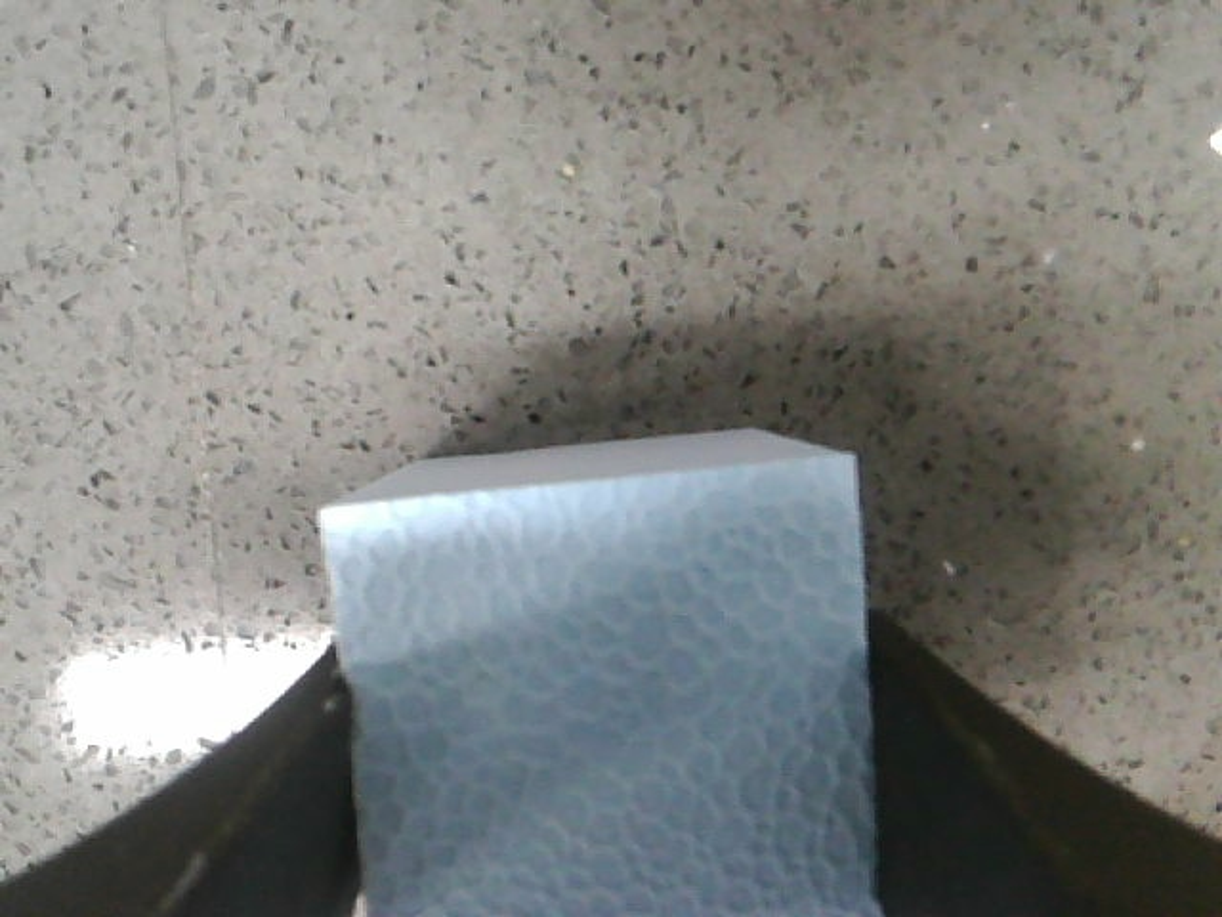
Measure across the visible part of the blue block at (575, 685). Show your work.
Actual size: about 5.5 cm
Opposite edges: (355, 697), (866, 670)
Size in pixels = sqrt((866 - 355)^2 + (697 - 670)^2) = 512 px
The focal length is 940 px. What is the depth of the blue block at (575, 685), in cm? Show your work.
Distance = focal length * actual size / size in pixels = 940 * 5.5 / 512 = 10.1 cm
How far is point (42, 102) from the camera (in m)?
0.159
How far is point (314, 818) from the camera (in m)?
0.087
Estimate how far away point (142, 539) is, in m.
0.163
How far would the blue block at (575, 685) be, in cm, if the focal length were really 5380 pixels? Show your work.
Distance = focal length * actual size / size in pixels = 5380 * 5.5 / 512 = 57.8 cm
